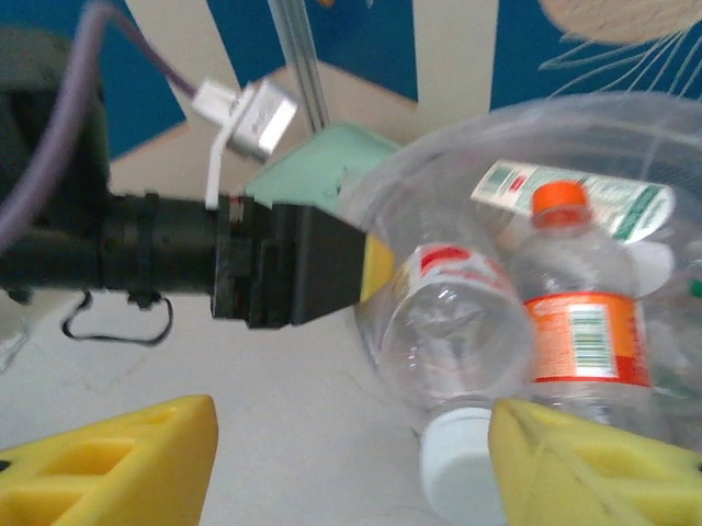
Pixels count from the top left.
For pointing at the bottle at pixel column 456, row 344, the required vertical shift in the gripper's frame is down.
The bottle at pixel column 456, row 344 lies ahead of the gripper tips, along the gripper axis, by 9.0 centimetres.
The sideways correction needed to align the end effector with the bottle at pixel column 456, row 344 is 4.7 centimetres right.
